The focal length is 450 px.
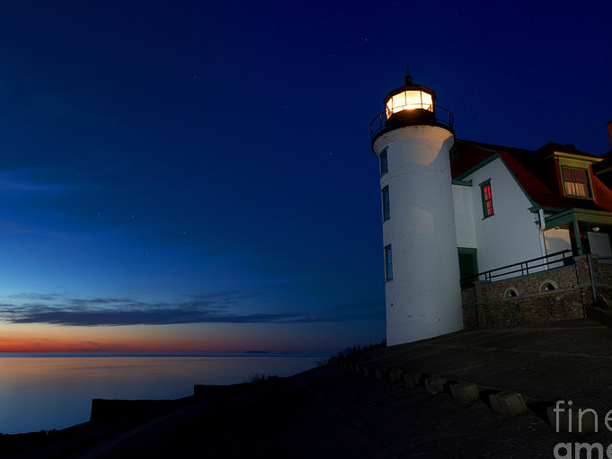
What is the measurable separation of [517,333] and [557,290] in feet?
9.64

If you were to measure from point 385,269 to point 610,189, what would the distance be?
11.8 m

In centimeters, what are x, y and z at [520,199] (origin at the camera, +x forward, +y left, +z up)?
(1971, -961, 133)

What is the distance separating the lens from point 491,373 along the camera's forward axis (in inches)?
374

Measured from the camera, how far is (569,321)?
1432 centimetres

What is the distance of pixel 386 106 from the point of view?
25139 mm

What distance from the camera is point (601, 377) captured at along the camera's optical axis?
730 cm

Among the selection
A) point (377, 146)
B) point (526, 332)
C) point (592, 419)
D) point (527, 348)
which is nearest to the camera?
point (592, 419)

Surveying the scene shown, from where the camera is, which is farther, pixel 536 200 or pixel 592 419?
pixel 536 200

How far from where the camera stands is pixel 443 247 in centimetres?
2165

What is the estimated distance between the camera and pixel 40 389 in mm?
62465

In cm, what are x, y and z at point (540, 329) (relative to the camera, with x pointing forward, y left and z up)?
(1383, -733, -310)

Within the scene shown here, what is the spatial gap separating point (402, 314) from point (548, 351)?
11449mm

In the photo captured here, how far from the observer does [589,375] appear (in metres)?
7.58

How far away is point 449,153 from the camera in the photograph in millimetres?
26745

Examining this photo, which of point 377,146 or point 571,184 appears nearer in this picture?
point 571,184

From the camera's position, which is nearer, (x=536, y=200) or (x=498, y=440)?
(x=498, y=440)

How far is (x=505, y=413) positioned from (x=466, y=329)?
49.1ft

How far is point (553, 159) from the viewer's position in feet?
67.7

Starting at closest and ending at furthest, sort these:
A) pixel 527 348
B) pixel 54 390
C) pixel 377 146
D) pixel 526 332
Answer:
pixel 527 348 < pixel 526 332 < pixel 377 146 < pixel 54 390

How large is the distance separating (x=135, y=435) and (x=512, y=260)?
16624 mm

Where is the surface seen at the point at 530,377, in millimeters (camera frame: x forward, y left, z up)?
(8299, -4209, -2766)

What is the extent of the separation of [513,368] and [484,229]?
45.3 feet
